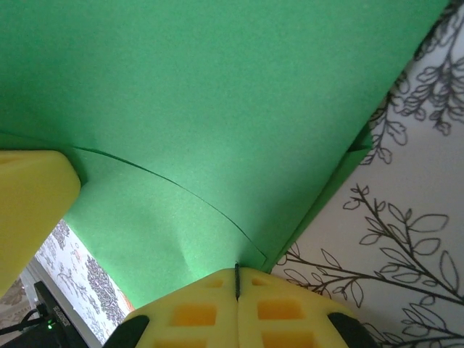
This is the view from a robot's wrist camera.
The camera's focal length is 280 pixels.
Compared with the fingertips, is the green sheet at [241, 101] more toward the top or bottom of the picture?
Top.
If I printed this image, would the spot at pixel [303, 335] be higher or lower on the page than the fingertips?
Lower.
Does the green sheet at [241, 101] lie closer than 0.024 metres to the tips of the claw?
No.
